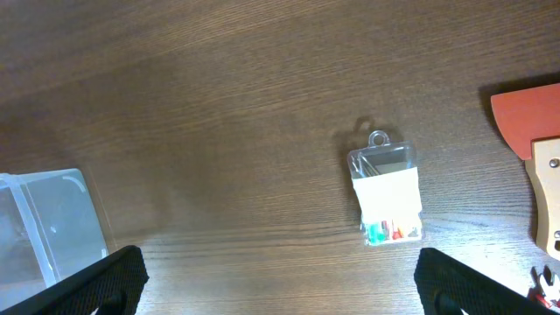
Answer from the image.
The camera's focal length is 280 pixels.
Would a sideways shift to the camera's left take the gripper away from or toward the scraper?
away from
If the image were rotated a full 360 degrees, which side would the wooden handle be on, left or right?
right
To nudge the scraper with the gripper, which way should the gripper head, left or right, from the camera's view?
right
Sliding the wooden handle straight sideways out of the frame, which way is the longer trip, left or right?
left
